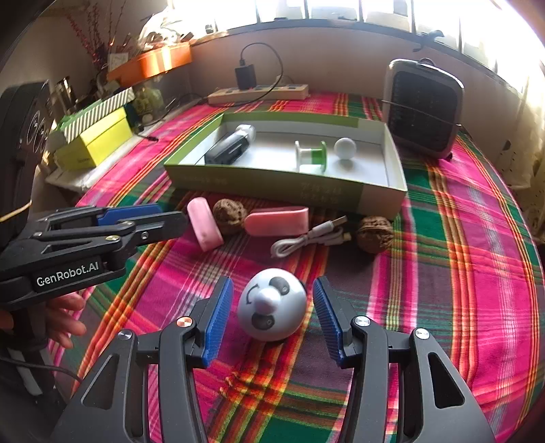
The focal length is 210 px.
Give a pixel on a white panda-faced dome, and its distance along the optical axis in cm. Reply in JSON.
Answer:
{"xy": [273, 308], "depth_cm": 10.9}

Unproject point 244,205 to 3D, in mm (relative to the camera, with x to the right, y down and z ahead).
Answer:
(-25, -22, 196)

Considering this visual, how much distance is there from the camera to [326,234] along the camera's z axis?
153 millimetres

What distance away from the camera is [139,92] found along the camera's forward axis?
428 mm

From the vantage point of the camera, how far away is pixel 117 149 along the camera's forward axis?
39.4 centimetres

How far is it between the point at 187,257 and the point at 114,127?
46.8 centimetres

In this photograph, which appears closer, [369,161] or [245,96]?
[369,161]

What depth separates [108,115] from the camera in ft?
1.100

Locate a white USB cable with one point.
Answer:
(307, 239)

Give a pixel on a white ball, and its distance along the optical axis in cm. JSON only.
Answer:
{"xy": [345, 147], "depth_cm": 21.2}

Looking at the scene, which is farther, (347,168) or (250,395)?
(347,168)

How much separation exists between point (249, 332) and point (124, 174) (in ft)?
1.074

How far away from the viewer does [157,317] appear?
13.0 cm

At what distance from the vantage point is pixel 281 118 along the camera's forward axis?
0.878 feet

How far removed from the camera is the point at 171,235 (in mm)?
133

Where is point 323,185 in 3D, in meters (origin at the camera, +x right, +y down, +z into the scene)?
(0.041, -0.034, 0.161)

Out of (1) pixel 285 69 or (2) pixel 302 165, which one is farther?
(1) pixel 285 69

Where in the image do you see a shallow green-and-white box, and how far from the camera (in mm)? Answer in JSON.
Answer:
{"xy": [259, 181], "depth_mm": 182}

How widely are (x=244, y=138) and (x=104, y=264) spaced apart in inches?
8.58

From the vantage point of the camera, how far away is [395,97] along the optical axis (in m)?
0.202

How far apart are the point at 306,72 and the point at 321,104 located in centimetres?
16.5
